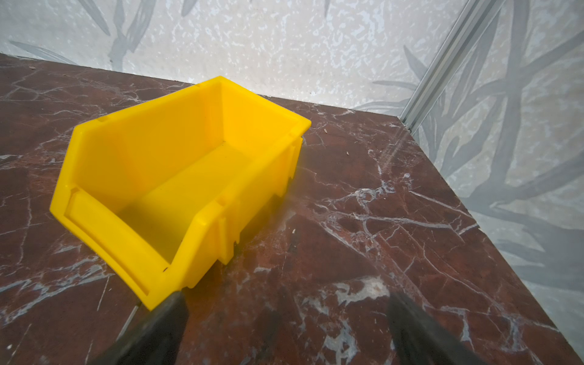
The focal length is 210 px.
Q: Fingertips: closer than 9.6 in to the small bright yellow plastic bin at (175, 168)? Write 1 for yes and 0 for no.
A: 1
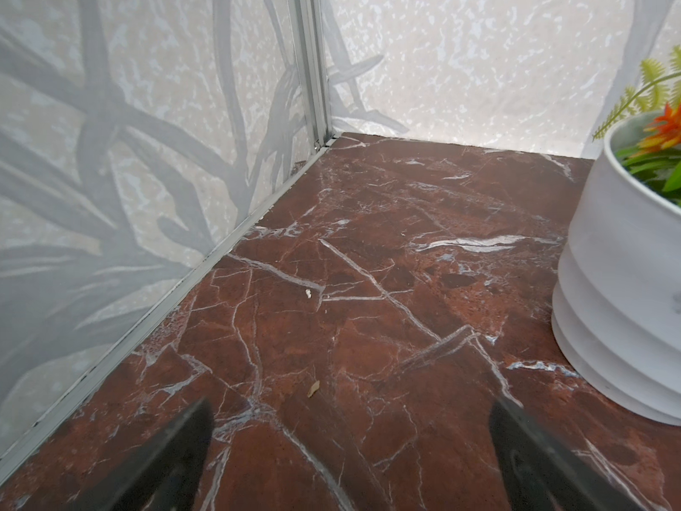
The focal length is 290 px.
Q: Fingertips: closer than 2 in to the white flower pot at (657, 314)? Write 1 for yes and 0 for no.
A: 0
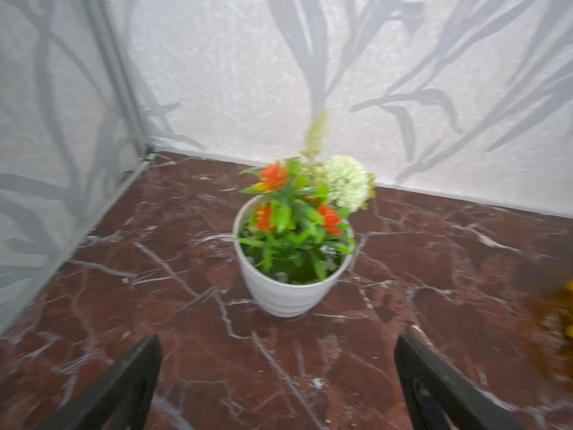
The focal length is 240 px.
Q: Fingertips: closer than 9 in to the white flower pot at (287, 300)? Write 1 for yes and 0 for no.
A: 1
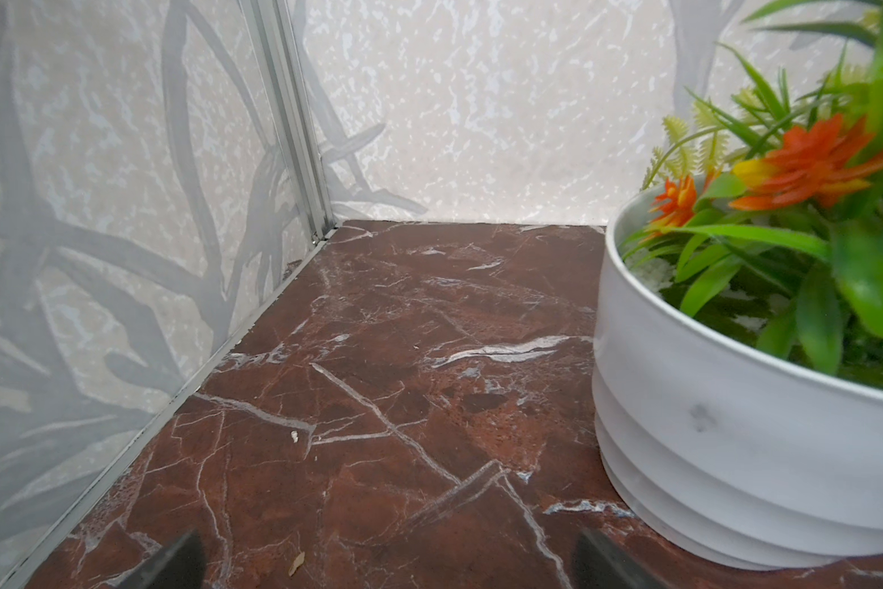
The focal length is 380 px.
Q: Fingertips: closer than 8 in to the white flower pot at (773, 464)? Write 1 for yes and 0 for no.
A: 1
